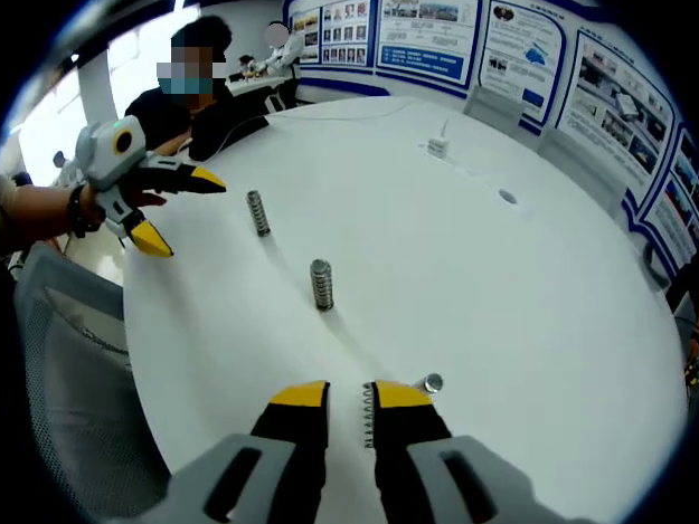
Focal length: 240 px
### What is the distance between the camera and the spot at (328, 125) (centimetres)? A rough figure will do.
51

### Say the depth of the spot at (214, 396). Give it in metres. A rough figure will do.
0.15

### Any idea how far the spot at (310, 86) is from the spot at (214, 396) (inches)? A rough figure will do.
166

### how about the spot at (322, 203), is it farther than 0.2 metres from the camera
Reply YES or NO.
YES

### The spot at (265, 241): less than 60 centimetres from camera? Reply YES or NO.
YES

